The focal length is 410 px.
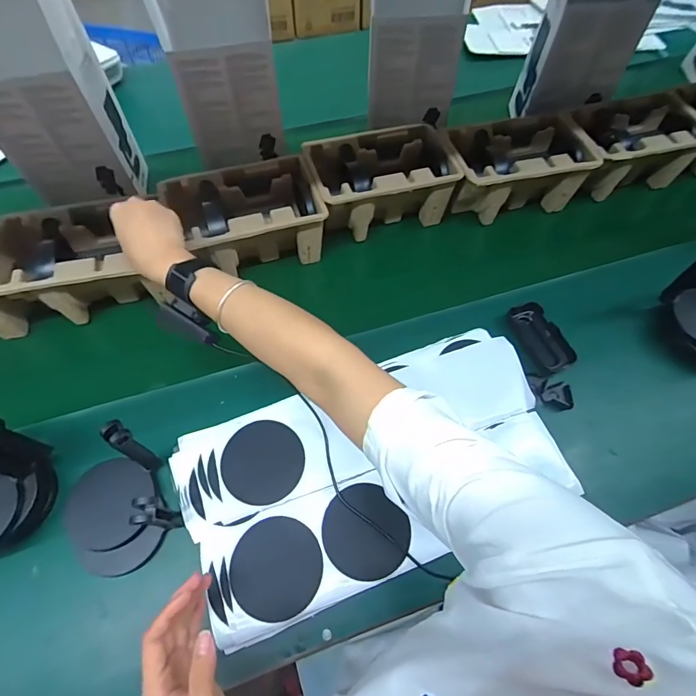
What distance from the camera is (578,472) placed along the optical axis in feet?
3.27

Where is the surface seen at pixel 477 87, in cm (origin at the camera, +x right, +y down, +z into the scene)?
(31.2, -62.6, 97.5)

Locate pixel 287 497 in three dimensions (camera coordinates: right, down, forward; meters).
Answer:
(-0.068, 0.168, 0.455)

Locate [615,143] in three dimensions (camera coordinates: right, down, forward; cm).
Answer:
(45.3, -34.7, 68.7)

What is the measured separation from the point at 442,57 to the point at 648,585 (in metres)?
0.74

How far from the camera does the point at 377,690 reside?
269mm

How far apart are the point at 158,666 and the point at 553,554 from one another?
310 mm

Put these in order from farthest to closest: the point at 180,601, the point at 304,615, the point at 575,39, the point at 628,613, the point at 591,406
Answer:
the point at 591,406 > the point at 575,39 > the point at 304,615 > the point at 180,601 > the point at 628,613

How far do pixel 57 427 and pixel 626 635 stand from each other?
1.948 feet

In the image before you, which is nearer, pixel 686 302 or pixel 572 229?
pixel 686 302

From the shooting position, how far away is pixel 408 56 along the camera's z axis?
0.65 meters

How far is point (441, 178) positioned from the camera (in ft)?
2.06

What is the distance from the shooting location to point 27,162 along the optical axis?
61.0 cm

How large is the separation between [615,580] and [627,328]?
599mm

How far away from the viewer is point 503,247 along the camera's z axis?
77.9cm

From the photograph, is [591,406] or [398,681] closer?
[398,681]

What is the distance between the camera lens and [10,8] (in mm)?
549

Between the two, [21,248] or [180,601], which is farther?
[21,248]

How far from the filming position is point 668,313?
0.58 metres

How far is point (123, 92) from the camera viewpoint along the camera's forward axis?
93.0 centimetres

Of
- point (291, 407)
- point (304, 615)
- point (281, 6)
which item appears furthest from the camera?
point (281, 6)

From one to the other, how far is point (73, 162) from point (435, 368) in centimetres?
63.6

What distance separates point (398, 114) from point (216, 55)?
325 mm
